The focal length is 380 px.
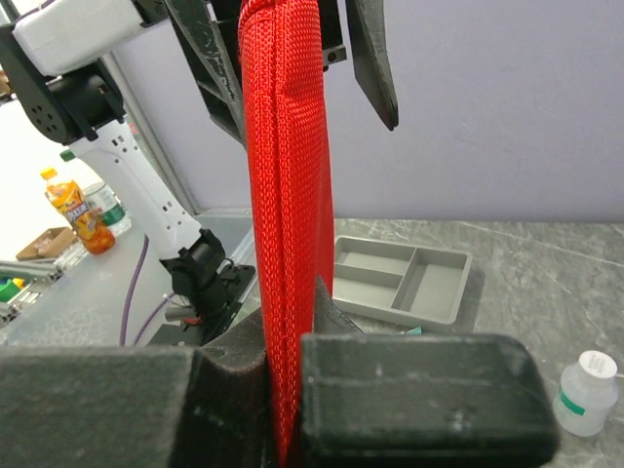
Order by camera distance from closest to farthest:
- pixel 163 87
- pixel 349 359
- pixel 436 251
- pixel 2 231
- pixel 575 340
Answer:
pixel 349 359
pixel 575 340
pixel 436 251
pixel 163 87
pixel 2 231

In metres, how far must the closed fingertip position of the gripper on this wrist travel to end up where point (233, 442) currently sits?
0.11

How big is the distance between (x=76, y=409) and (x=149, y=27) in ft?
1.25

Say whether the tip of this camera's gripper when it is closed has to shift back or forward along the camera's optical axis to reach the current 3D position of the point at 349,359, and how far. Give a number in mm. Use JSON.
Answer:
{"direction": "back", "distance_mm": 114}

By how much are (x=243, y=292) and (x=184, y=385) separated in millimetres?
668

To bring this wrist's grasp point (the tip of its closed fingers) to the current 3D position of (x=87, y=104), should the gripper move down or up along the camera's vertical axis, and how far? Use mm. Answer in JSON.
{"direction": "up", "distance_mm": 158}

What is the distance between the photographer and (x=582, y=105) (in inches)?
21.31

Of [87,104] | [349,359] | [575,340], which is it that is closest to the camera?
[349,359]

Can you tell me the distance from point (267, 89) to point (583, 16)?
0.58 metres

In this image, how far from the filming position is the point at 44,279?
0.83 m

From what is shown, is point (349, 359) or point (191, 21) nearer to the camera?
point (349, 359)

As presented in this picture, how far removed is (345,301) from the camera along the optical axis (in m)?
0.57

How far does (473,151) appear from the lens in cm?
63.6

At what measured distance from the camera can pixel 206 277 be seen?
0.59 meters

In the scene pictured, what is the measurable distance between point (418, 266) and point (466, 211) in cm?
16.3

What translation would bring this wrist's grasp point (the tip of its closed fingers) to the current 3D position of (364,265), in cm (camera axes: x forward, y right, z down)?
(51.7, 8.1, 4.3)

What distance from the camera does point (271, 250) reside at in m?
0.08

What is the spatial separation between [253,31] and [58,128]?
427 mm

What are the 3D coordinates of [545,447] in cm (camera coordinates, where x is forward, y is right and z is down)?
(2.9, 1.7, 1.7)

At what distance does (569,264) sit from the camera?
56.4 centimetres

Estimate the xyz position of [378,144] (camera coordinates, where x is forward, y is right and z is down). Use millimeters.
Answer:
(689, 107, -156)

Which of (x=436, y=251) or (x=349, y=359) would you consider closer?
(x=349, y=359)

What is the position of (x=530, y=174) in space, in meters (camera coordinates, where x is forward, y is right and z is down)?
(0.625, 0.347, -0.094)

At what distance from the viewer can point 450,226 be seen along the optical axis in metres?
0.69

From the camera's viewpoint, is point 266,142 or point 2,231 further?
point 2,231

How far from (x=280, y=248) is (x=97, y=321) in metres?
0.76

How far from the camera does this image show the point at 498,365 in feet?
0.11
